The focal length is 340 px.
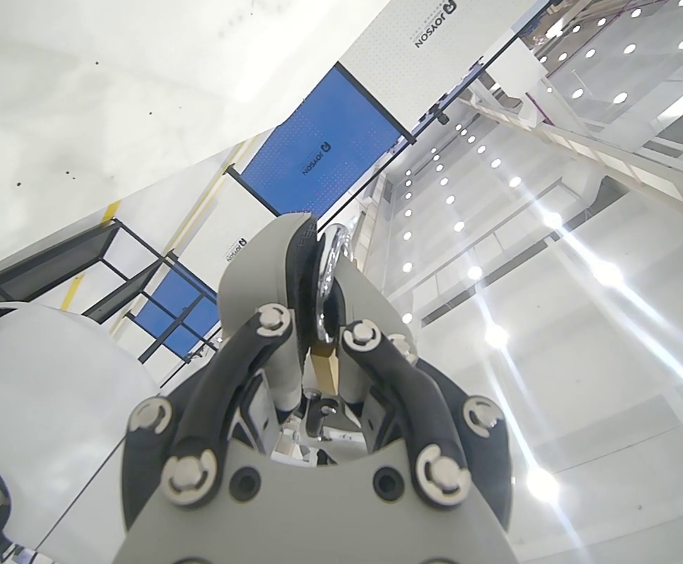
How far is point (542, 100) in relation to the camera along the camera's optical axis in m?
7.784

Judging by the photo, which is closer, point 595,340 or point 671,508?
point 671,508

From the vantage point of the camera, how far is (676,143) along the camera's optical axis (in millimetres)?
6437

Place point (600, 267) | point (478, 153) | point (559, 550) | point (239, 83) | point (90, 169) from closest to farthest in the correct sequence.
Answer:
point (90, 169) < point (239, 83) < point (559, 550) < point (600, 267) < point (478, 153)

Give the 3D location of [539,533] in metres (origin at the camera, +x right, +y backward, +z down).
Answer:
(3.661, -6.458, 4.638)

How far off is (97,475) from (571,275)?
8932mm

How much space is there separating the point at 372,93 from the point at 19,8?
3229 millimetres

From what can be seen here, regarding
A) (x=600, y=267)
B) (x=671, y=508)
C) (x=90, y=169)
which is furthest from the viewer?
(x=600, y=267)

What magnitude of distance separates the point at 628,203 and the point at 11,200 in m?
9.792

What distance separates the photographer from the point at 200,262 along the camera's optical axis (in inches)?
178.11

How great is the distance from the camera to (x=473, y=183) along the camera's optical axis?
9.765m

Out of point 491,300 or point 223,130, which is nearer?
point 223,130

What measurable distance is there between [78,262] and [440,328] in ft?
27.275

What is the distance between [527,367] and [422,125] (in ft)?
21.392

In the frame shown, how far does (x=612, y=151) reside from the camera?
23.191ft

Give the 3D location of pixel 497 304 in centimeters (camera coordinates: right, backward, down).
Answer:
(376.7, -836.6, 53.0)

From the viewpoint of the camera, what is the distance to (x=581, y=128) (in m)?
7.733

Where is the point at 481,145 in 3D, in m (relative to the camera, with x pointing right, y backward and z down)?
(4.237, -10.001, -4.120)

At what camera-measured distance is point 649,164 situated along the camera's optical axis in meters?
6.551

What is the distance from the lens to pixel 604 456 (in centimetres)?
621.1

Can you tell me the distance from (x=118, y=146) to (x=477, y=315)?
9114 mm

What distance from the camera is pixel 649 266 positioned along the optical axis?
6669 millimetres

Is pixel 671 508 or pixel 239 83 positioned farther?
pixel 671 508
